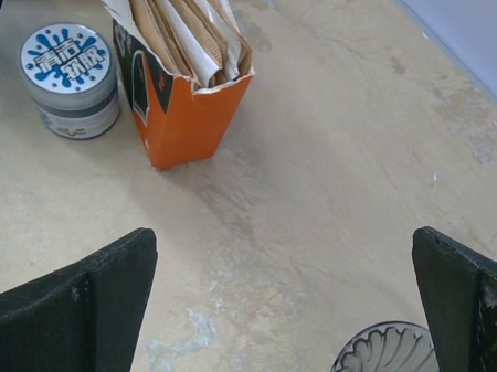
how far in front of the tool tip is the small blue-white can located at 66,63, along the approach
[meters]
Close to 0.18 meters.
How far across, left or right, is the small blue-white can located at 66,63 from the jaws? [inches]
Should be 6 inches left.
